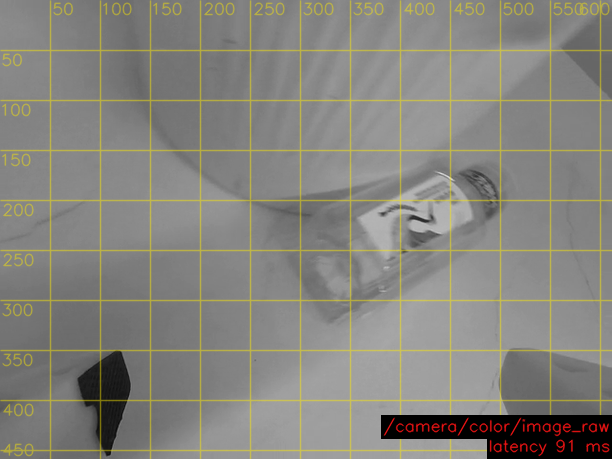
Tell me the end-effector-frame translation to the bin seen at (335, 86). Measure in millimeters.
Travel 9 millimeters right, 59 millimeters up and 86 millimeters forward.
